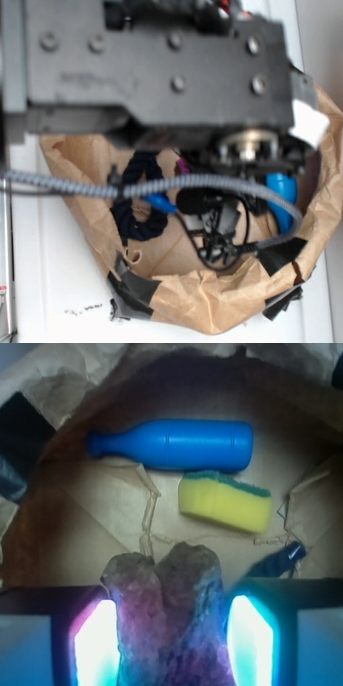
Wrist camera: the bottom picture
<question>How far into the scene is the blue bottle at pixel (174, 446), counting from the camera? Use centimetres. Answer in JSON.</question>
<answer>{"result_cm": 15.8}</answer>
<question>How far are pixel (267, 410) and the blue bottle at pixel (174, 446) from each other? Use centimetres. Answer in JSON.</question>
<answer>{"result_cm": 7.5}</answer>
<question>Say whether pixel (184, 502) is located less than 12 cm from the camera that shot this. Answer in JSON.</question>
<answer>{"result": false}</answer>
